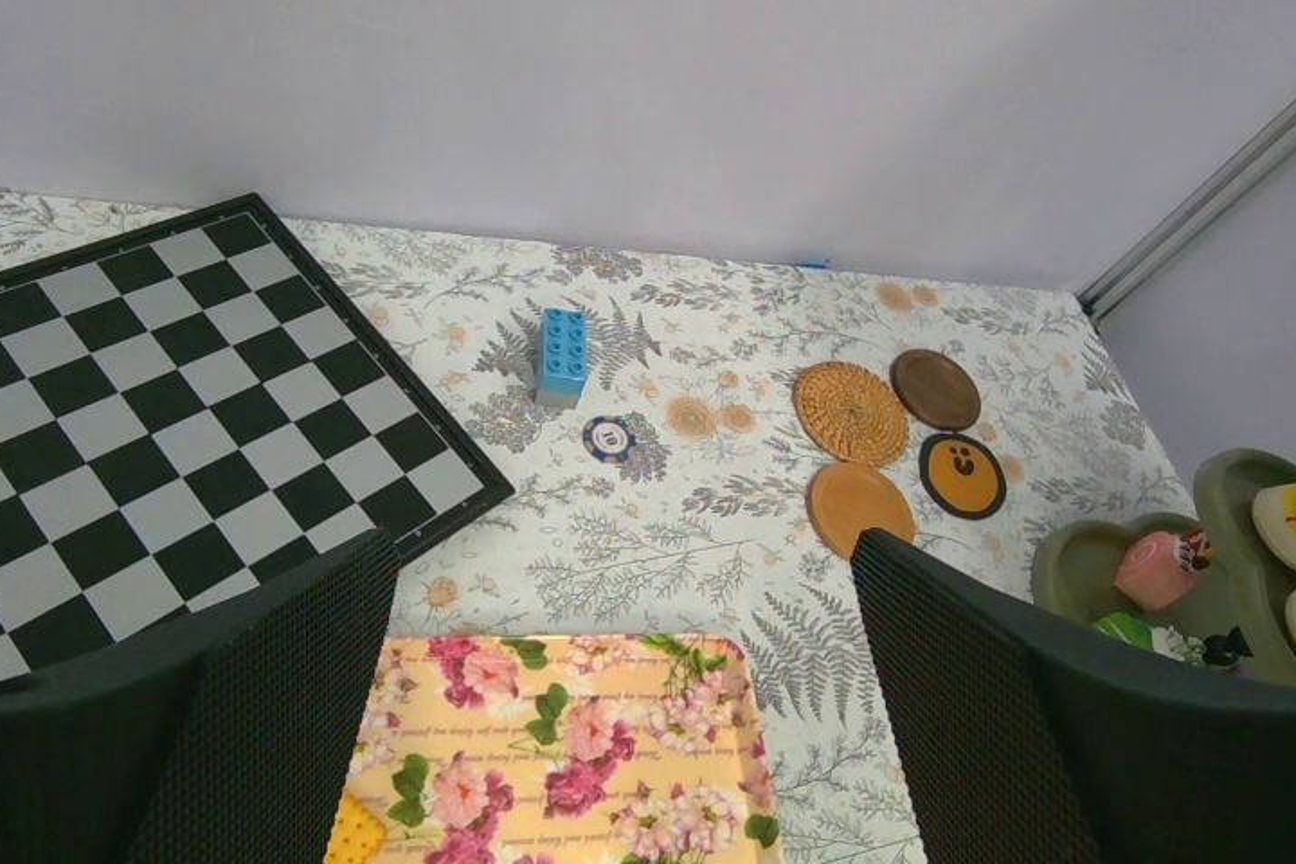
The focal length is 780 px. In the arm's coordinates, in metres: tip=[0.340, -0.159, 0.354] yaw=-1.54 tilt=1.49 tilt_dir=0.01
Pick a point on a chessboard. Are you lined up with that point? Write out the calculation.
Chessboard: at (155, 418)
Where the gripper would land, going straight down: (454, 817)
Error right in the picture ~ -0.212 m
Error up in the picture ~ 0.209 m
Picture right, in the arm's axes = (cos(yaw), sin(yaw)) = (cos(-1.54), sin(-1.54)) = (0.031, -1.000)
Picture up, in the arm's axes = (-sin(yaw), cos(yaw)) = (1.000, 0.031)
Move = error right * picture right + error up * picture up = -0.212 * (0.031, -1.000) + 0.209 * (1.000, 0.031) = (0.202, 0.218) m
Goal = tip + move = (0.340, -0.159) + (0.202, 0.218) = (0.542, 0.059) m
Length of the move = sqrt(0.202**2 + 0.218**2) = 0.297 m
Lined up (within 0.02 m)? 0.297 >= 0.02, so no
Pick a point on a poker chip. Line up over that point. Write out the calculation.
Poker chip: at (605, 432)
Where the gripper would land, going straight down: (454, 817)
Error right in the picture ~ 0.075 m
Error up in the picture ~ 0.268 m
Picture right, in the arm's axes = (cos(yaw), sin(yaw)) = (cos(-1.54), sin(-1.54)) = (0.031, -1.000)
Picture up, in the arm's axes = (-sin(yaw), cos(yaw)) = (1.000, 0.031)
Move = error right * picture right + error up * picture up = 0.075 * (0.031, -1.000) + 0.268 * (1.000, 0.031) = (0.270, -0.067) m
Goal = tip + move = (0.340, -0.159) + (0.270, -0.067) = (0.610, -0.226) m
Length of the move = sqrt(0.270**2 + (-0.067)**2) = 0.278 m
Lined up before moving (within 0.02 m)? 0.278 >= 0.02, so no
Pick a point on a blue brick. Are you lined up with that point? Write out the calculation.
Blue brick: at (564, 324)
Where the gripper would land, going straight down: (454, 817)
Error right in the picture ~ 0.031 m
Error up in the picture ~ 0.330 m
Picture right, in the arm's axes = (cos(yaw), sin(yaw)) = (cos(-1.54), sin(-1.54)) = (0.031, -1.000)
Picture up, in the arm's axes = (-sin(yaw), cos(yaw)) = (1.000, 0.031)
Move = error right * picture right + error up * picture up = 0.031 * (0.031, -1.000) + 0.330 * (1.000, 0.031) = (0.331, -0.021) m
Goal = tip + move = (0.340, -0.159) + (0.331, -0.021) = (0.671, -0.180) m
Length of the move = sqrt(0.331**2 + (-0.021)**2) = 0.332 m
Lined up (within 0.02 m)? 0.332 >= 0.02, so no
